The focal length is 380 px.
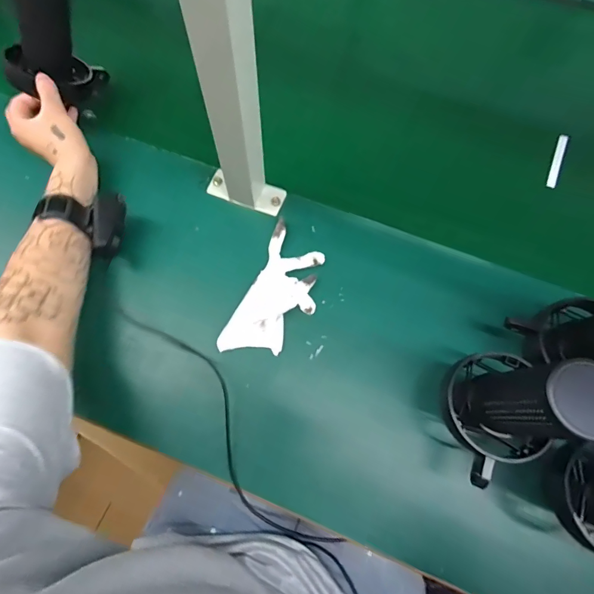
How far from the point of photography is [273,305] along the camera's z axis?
439mm

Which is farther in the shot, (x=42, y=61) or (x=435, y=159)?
(x=435, y=159)

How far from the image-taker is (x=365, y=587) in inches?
17.51

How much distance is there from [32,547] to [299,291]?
0.319 metres

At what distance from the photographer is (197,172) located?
49.8 cm

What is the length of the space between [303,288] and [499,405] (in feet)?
0.745

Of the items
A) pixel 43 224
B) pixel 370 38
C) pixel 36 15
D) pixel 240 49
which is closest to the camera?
pixel 240 49

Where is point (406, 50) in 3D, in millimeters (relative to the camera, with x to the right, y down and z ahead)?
(226, -517, 788)

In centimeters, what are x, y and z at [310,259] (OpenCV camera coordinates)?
(1.6, -4.7, 46.5)

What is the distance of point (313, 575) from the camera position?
42.4 centimetres

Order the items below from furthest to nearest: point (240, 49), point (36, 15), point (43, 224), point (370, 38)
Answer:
point (370, 38), point (36, 15), point (43, 224), point (240, 49)

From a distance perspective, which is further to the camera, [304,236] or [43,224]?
[304,236]

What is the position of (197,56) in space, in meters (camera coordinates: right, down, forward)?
(-0.078, -0.188, 0.287)

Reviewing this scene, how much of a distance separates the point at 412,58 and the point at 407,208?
310mm

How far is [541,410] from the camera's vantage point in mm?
273

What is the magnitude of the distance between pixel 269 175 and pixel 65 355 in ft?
2.501

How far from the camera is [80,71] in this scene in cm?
49.3

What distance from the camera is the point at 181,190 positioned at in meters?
0.484

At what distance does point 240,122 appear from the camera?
34.4 cm

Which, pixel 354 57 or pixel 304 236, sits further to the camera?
pixel 354 57

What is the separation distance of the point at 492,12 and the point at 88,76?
2.291ft

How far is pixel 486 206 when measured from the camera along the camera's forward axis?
799 millimetres

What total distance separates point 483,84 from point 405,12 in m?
0.209
